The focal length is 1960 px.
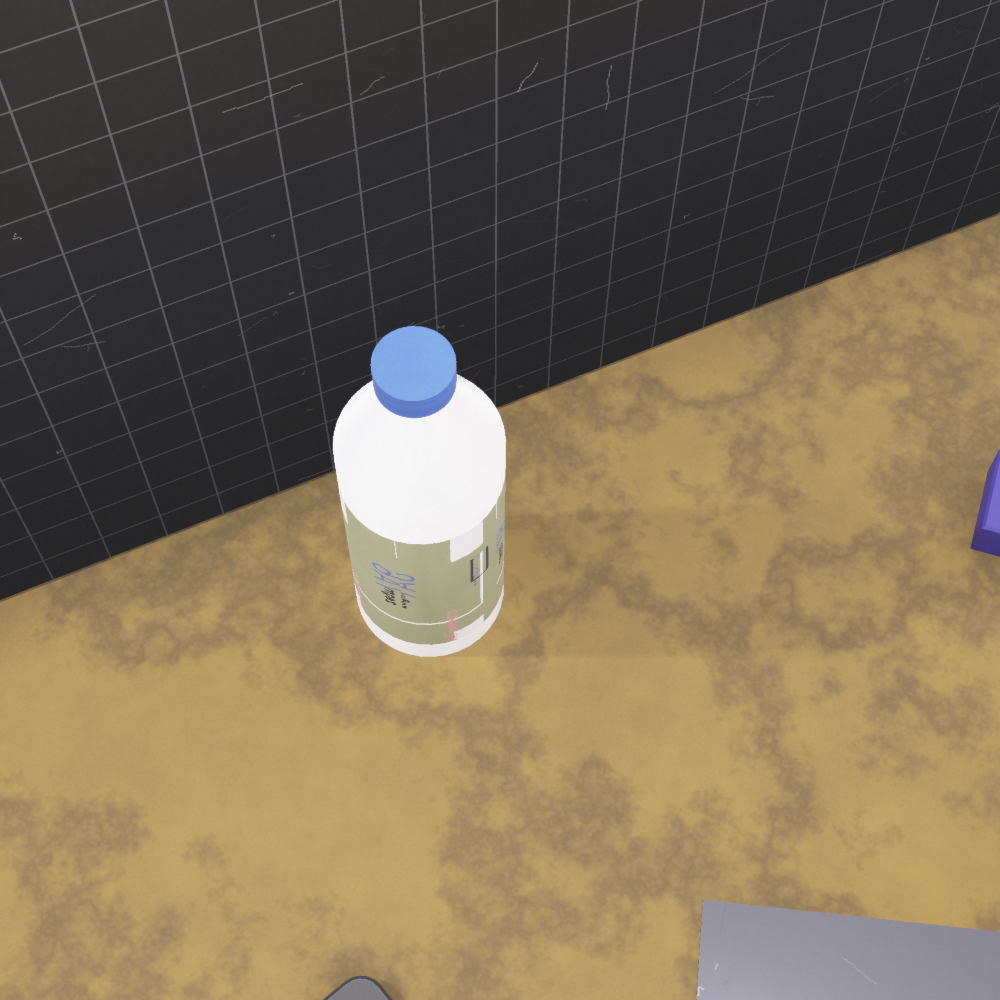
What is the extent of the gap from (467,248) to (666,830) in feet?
1.091

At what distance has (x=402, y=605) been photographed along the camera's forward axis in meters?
0.807

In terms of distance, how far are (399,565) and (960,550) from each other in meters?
0.271

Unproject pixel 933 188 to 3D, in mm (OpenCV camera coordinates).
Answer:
(258, -186, 1167)

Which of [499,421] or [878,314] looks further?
[878,314]

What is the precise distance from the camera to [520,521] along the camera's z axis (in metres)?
0.886

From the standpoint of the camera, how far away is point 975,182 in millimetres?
1184

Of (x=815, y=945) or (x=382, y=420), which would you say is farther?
(x=815, y=945)

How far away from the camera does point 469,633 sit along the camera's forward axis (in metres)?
0.847

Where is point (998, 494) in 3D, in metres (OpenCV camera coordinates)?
(0.220, -0.002, 0.865)

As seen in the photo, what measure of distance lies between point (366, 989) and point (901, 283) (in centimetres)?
41.7

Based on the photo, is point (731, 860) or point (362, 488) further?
point (731, 860)

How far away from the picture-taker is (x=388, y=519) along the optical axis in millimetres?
732

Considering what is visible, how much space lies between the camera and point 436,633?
0.834 meters

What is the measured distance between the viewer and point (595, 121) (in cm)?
95.0

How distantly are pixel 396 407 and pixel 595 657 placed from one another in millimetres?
215

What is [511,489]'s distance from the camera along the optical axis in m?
0.893

